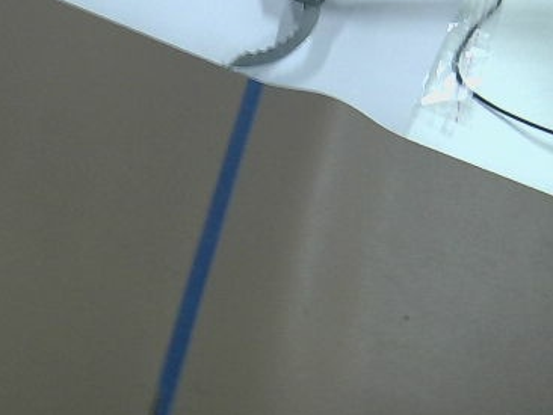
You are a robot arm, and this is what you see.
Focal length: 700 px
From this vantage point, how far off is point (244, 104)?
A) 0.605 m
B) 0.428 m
B)
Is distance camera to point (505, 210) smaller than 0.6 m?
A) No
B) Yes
B)
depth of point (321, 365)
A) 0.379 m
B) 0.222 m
A)
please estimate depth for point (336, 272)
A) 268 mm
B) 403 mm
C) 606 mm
B)
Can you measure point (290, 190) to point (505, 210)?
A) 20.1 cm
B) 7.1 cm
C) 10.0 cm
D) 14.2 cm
D)
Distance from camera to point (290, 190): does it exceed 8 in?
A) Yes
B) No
A)
